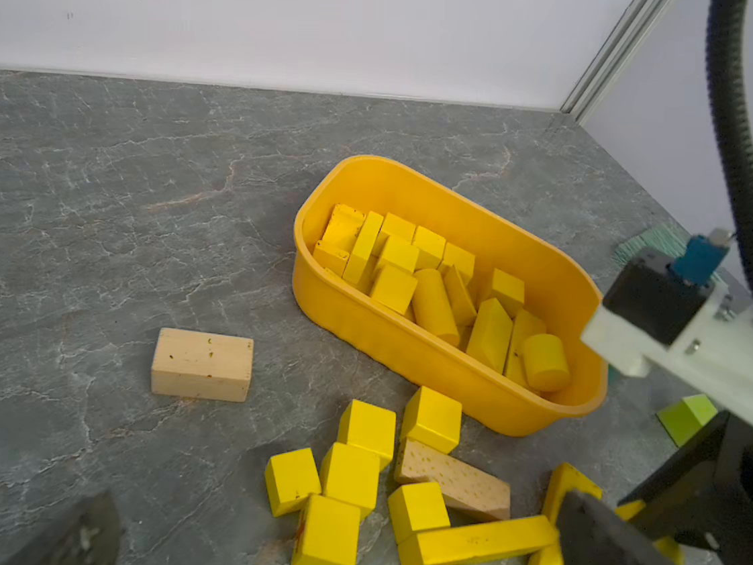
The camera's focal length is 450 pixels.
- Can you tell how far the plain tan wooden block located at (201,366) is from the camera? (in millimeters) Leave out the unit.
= 279
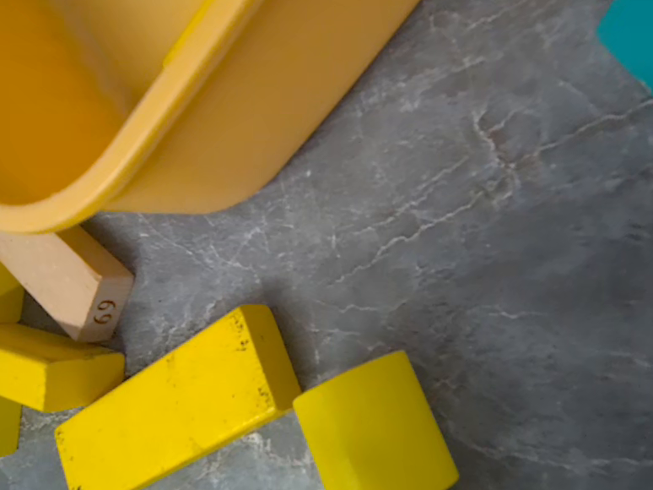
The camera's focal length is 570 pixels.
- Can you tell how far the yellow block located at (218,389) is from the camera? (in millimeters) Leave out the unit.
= 159
